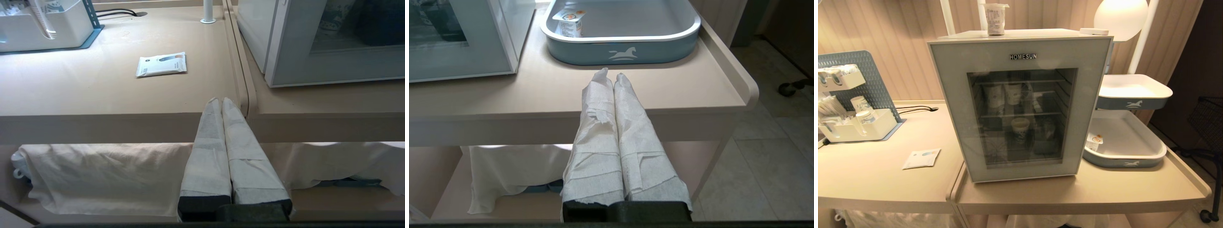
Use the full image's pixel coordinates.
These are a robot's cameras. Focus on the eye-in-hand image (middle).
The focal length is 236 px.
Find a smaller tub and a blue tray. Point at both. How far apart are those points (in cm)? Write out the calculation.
Smaller tub: pixel (570, 23), depth ~ 50.8 cm
Blue tray: pixel (627, 49), depth ~ 46.5 cm
Difference in the image plane ~ 13.4 cm
Depth difference = 50.8 - 46.5 = 4.3 cm
Distance = sqrt(difference in the image plane**2 + depth difference**2) = sqrt(13.4**2 + 4.3**2) = 14.1 cm
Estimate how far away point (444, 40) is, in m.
0.41
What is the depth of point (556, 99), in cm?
42.1
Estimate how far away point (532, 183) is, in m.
0.77
